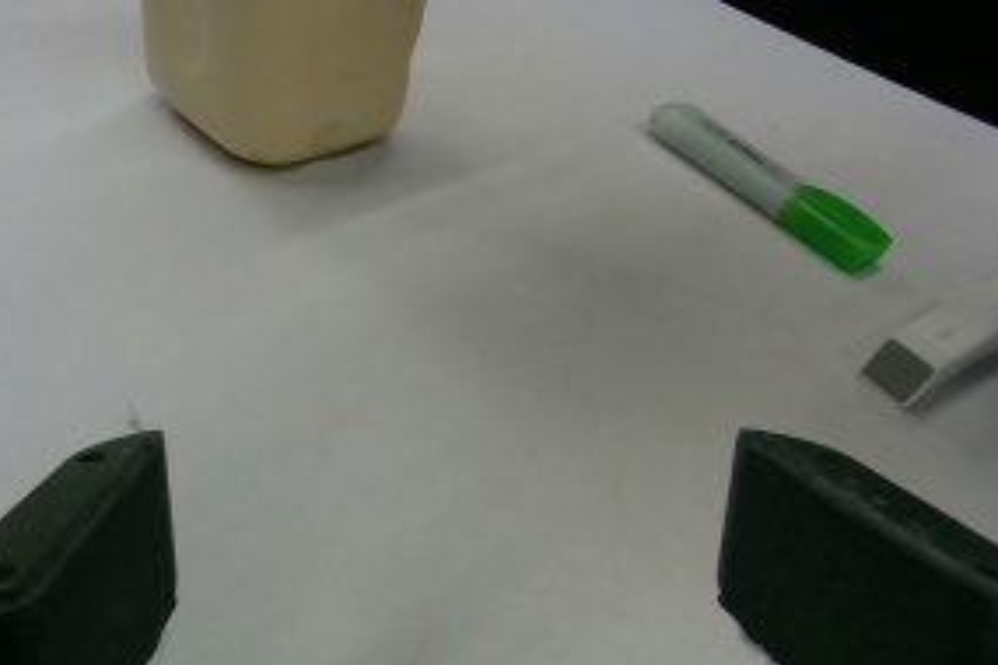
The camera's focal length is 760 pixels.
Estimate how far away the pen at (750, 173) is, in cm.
34.4
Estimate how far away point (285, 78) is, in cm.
25.5
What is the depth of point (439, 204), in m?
0.293
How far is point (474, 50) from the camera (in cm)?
40.5
